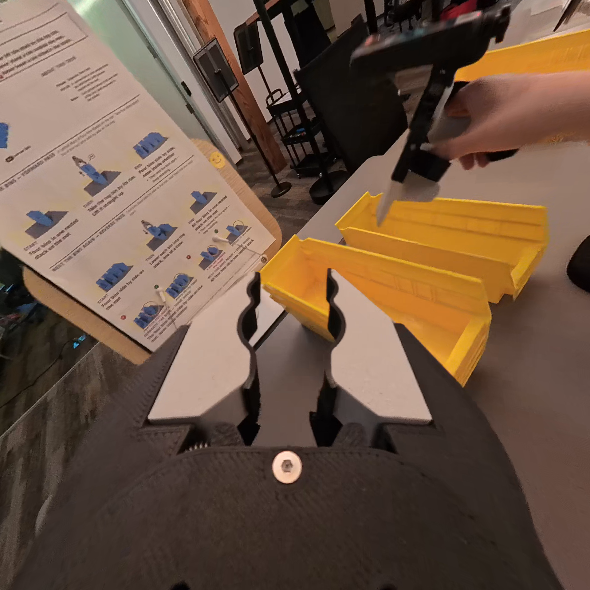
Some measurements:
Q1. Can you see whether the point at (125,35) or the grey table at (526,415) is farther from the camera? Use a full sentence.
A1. Ranking the point at (125,35) and the grey table at (526,415) by depth, the farther comes out as the point at (125,35).

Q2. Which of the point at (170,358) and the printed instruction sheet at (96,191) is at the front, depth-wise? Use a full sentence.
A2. Looking at the point at (170,358) and the printed instruction sheet at (96,191), what sits nearer the lens is the point at (170,358).

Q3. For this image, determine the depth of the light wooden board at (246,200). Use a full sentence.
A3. The light wooden board at (246,200) lies at roughly 44.4 centimetres from the camera.

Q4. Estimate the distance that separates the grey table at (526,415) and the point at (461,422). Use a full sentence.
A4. The real-world distance between the grey table at (526,415) and the point at (461,422) is approximately 32.6 centimetres.

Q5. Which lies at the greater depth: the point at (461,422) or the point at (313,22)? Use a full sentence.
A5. From the camera's viewpoint, the farther of the point at (461,422) and the point at (313,22) is the point at (313,22).

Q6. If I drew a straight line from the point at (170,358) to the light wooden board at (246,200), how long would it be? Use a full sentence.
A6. The estimated distance from the light wooden board at (246,200) to the point at (170,358) is 41.4 centimetres.

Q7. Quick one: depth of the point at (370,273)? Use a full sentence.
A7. The estimated depth of the point at (370,273) from the camera is 35.5 centimetres.

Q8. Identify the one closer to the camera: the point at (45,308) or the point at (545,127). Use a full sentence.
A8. Between the point at (45,308) and the point at (545,127), the one closer to the camera is the point at (545,127).

